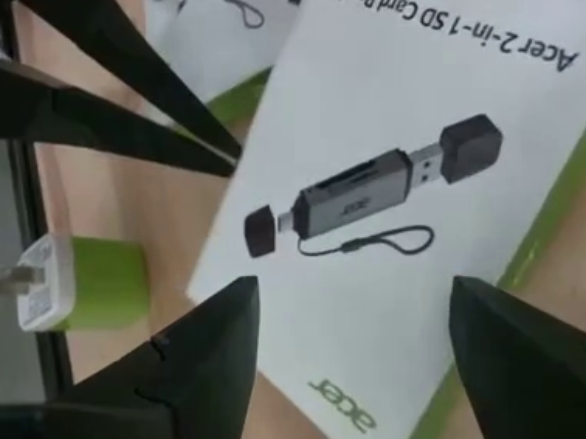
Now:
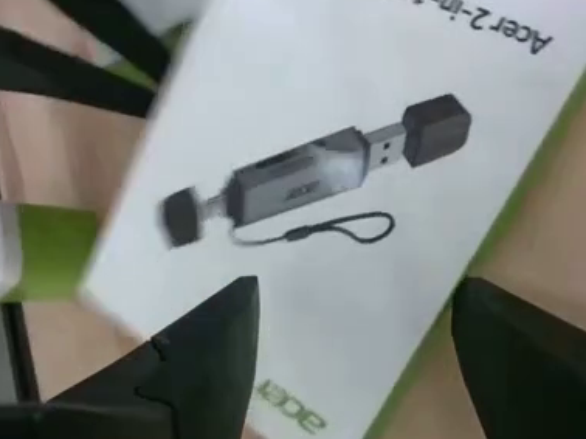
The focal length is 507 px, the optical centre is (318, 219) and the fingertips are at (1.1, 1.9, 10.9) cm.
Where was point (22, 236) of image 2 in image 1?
[75, 268]
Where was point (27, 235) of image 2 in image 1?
[80, 266]
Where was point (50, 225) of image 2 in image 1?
[102, 257]
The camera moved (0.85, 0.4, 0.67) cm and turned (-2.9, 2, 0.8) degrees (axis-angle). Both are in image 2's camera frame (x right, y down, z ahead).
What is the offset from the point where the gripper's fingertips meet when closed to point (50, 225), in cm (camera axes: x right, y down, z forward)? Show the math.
In image 1: (102, 257)
Lens distortion: small
Without the rotation = (102, 257) rotated by (2.9, -2, -0.8) degrees = (82, 235)
Disparity in x = 82 - 50 = 32 px
Pixels from centre = 82 - 318 = -236 px
Depth = (focal length × move right - pixels from centre × move ahead) / disparity = (507 × 0.85 - (-236) × 0.67) / 32 = (430.95 - (-158.12)) / 32 = 589.07 / 32 = 18.4 cm
Right of the camera = (x - centre x) × depth / focal length = (50 - 318) × 18.4 / 507 = -9.7 cm
Down from the camera = (y - centre y) × depth / focal length = (225 - 219) × 18.4 / 507 = 0.2 cm
Offset = (right, down, depth) - fingertips = (-9.7, 0.2, 18.4) - (1.1, 1.9, 10.9) = (-10.8, -1.7, 7.5) cm
Is that point where the fingertips would close? no
